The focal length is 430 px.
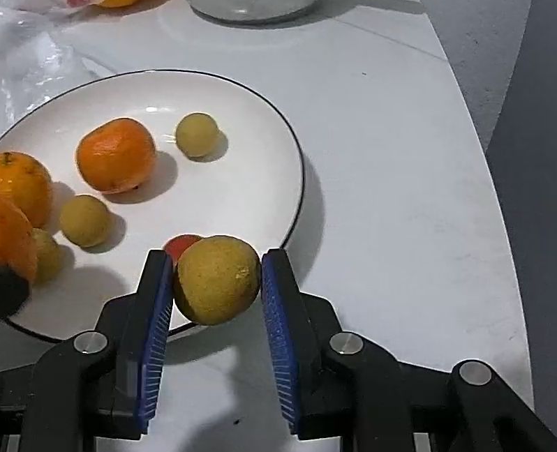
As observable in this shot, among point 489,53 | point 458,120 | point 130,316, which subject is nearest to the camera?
point 130,316

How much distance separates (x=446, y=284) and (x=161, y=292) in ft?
0.464

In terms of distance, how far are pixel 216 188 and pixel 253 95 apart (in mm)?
56

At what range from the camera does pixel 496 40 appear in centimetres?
63.0

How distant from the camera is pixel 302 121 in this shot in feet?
0.865

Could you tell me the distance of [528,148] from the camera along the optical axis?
460mm

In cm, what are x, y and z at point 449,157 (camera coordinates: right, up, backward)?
(10.4, 3.7, -24.3)

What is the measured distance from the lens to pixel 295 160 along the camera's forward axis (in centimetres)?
20.0

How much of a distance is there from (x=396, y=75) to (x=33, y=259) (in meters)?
0.268

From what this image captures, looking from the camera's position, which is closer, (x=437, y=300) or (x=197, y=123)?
(x=437, y=300)

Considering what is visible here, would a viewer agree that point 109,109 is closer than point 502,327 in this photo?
No

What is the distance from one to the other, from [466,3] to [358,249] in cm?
59.2

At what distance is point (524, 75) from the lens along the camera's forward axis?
1.452ft

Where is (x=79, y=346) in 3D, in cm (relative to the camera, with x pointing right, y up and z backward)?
(-3.8, -2.5, -7.7)

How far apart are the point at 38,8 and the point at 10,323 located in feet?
1.142

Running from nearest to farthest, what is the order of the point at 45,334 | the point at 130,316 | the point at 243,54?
the point at 130,316 < the point at 45,334 < the point at 243,54

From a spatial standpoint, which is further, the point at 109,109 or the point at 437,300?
the point at 109,109

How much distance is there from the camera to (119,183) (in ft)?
0.644

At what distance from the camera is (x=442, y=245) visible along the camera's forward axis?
0.676 feet

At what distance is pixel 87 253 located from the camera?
0.195 meters

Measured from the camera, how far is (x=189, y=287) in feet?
0.373

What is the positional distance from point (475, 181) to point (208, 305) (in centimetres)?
18.3

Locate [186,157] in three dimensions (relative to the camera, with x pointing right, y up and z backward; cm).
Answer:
(-5.1, 3.7, -23.3)
